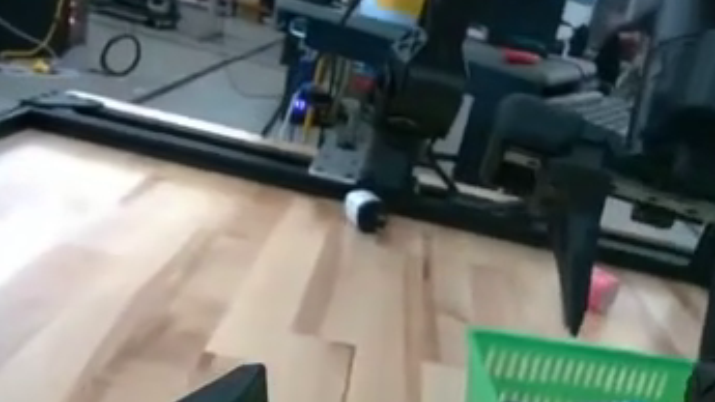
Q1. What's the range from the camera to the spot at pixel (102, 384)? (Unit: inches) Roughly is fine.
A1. Its depth is about 14 inches.

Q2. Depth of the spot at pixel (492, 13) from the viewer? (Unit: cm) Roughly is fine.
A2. Approximately 121 centimetres.

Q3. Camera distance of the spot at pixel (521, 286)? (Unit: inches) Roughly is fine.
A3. 23 inches.

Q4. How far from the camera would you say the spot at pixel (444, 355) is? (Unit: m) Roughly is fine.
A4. The camera is 0.45 metres from the spot at pixel (444, 355).

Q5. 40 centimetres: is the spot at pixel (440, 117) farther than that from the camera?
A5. yes

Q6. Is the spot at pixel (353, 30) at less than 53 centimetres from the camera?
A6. no

